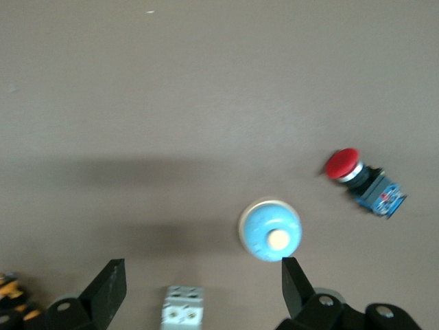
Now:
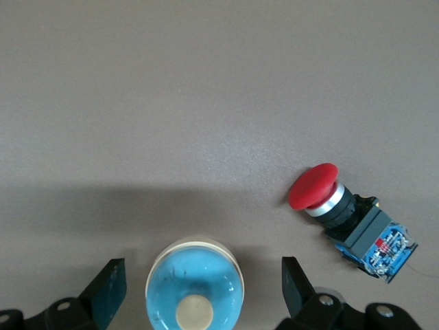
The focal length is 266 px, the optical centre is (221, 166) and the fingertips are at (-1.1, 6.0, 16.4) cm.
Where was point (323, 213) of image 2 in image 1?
[348, 180]
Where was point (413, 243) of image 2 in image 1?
[405, 194]
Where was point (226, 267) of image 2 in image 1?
[291, 214]
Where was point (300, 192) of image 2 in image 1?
[335, 167]
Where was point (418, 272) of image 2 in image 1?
[407, 211]
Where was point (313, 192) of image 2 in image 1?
[343, 167]
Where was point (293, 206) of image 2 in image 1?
[330, 176]
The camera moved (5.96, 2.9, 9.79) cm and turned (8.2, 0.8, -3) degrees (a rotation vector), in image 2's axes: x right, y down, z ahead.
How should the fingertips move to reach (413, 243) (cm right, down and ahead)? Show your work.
Same point in image 1: (405, 194)
Lens distortion: small, but the shift is too small to rely on once the turn is undone
Estimated depth ≈ 16.7 cm
Right of the camera ≈ 12.3 cm
Down from the camera ≈ 4.9 cm
From the fingertips = (right, down, depth) − fingertips = (12.3, 4.9, 16.7) − (-1.1, 6.0, 16.4) = (13.4, -1.1, 0.3) cm
If I closed now, would that point be between the fingertips? no
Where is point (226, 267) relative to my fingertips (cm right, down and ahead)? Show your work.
Same point in image 1: (291, 214)
Lens distortion: small
With the camera's turn undone = (291, 214) rotated by (-8.2, -0.8, 3) degrees = (286, 258)
Parallax in x = 286 − 226 = 60 px
Pixels from centre = 286 − 221 = 65 px
Depth = (focal length × move right − pixels from centre × move ahead) ÷ parallax = (266 × 5.96 − 65 × 9.79) ÷ 60 = (1585.36 − 636.35) ÷ 60 = 949.01 ÷ 60 = 15.8 cm
Right of the camera = (x − centre x) × depth ÷ focal length = (226 − 221) × 15.8 ÷ 266 = 0.3 cm
Down from the camera = (y − centre y) × depth ÷ focal length = (267 − 166) × 15.8 ÷ 266 = 6.0 cm
From the fingertips = (right, down, depth) − fingertips = (0.3, 6.0, 15.8) − (-1.1, 6.0, 16.4) = (1.4, 0.0, -0.6) cm
If I closed now, would that point be between the fingertips? yes
